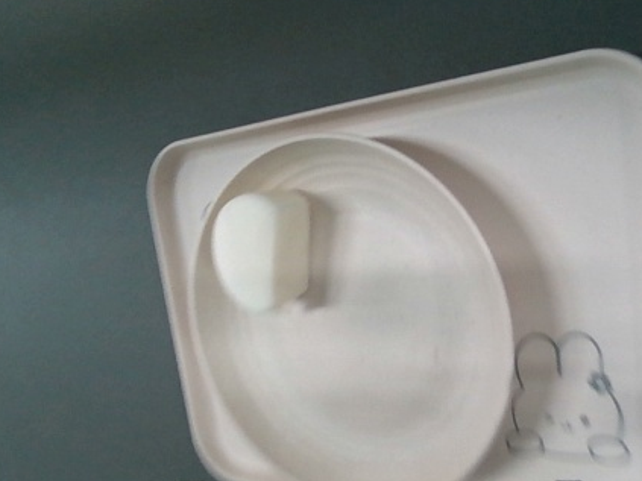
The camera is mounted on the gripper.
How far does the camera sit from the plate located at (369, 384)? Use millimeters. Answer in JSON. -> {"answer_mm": 324}
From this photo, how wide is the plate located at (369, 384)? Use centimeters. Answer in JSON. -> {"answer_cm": 19.7}
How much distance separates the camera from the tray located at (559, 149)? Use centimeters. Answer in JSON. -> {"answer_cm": 26.0}
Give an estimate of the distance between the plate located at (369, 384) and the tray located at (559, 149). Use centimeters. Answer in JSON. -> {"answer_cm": 15.8}
